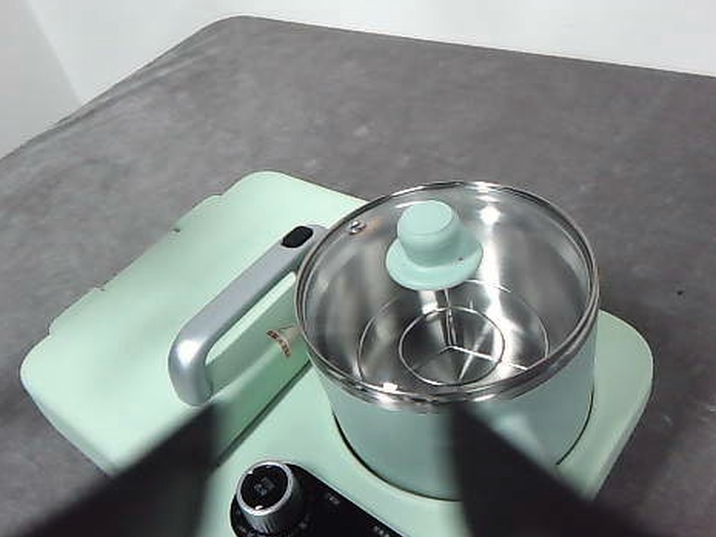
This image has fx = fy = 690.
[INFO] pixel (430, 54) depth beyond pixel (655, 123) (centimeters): 20
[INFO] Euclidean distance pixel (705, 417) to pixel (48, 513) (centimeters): 44
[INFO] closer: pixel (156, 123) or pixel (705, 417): pixel (705, 417)
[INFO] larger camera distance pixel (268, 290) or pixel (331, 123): pixel (331, 123)
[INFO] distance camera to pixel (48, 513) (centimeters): 48
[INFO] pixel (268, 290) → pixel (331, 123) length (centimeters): 40
